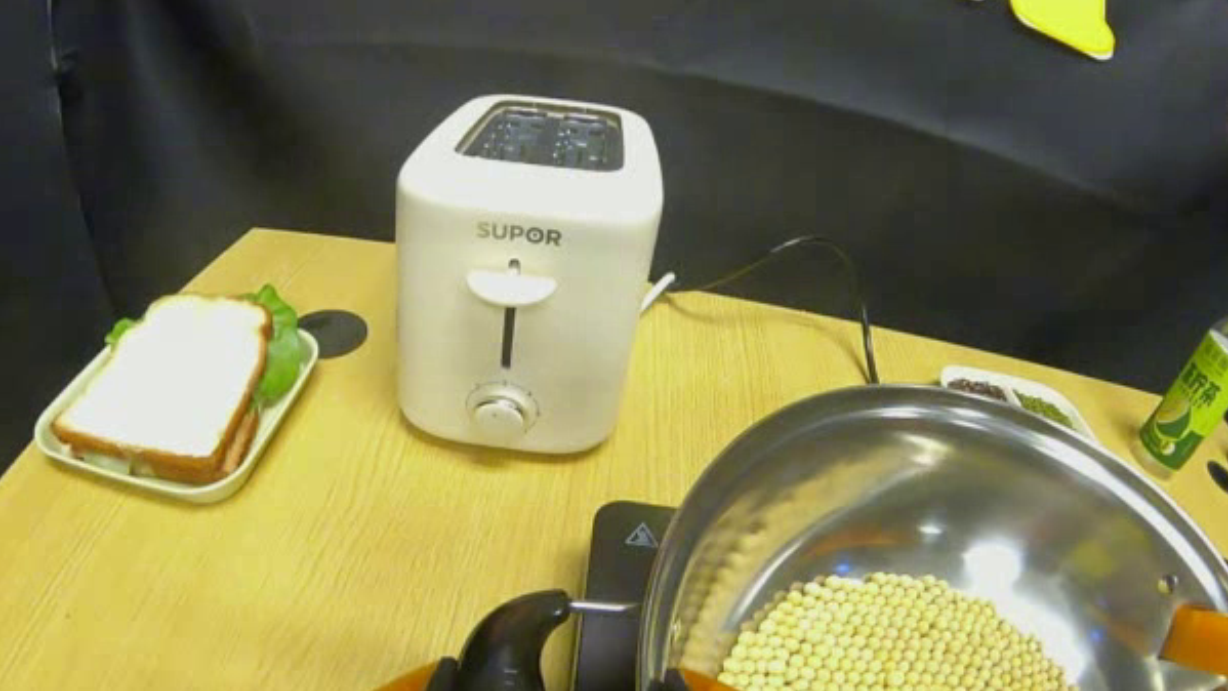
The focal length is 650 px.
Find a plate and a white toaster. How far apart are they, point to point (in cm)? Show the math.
Plate: at (271, 415), depth ~ 31.7 cm
White toaster: at (527, 183), depth ~ 25.1 cm
Gap in the image plane ~ 17.7 cm
Depth gap = 31.7 - 25.1 = 6.6 cm
Straight-line distance = sqrt(gap in the image plane**2 + depth gap**2) = sqrt(17.7**2 + 6.6**2) = 18.9 cm
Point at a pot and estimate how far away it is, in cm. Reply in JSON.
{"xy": [909, 480], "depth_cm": 23.5}
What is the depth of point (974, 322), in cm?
64.6
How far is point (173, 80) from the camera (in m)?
0.440
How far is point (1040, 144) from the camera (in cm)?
50.9
